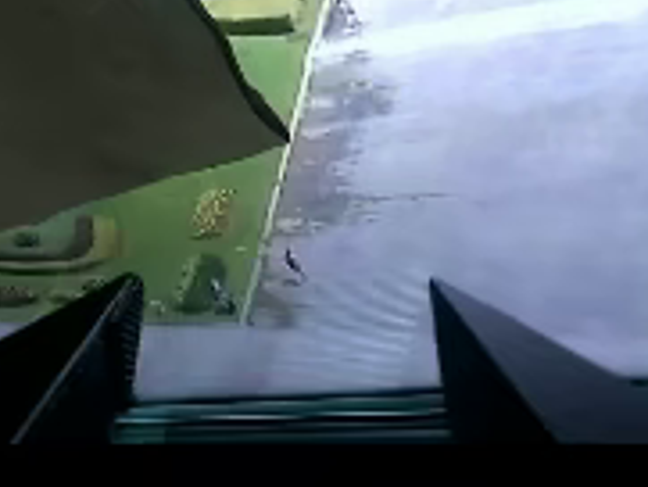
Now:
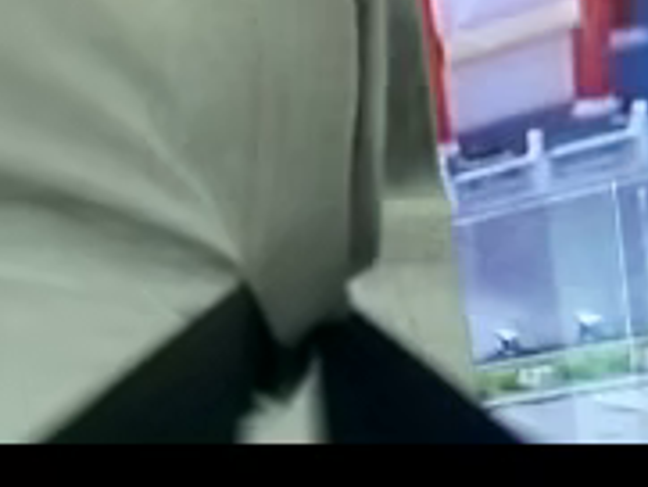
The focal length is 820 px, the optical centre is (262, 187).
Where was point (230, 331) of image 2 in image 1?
on the gripper
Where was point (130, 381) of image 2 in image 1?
on the gripper
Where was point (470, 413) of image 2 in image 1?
on the gripper
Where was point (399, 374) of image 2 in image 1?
on the gripper
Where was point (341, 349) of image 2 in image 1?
on the gripper
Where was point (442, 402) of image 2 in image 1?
on the gripper
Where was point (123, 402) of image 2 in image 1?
on the gripper
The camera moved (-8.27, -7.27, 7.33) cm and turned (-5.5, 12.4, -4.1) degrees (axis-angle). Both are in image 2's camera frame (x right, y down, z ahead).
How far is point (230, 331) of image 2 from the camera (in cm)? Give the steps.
In image 1: it moves with the camera, so can't triangulate
Depth ≈ 13.3 cm
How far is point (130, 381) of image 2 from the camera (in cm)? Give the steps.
In image 1: it moves with the camera, so can't triangulate
Depth ≈ 11.6 cm
